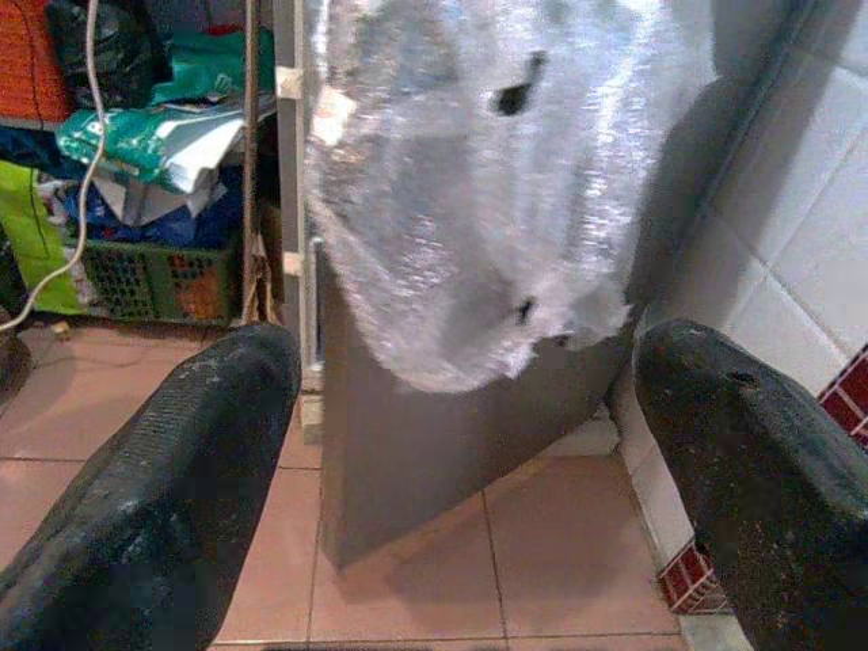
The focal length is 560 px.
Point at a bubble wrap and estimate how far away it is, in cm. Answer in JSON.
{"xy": [490, 134], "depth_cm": 36.6}
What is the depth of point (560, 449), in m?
1.005
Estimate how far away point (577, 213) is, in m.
0.420
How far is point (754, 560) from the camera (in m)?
0.069
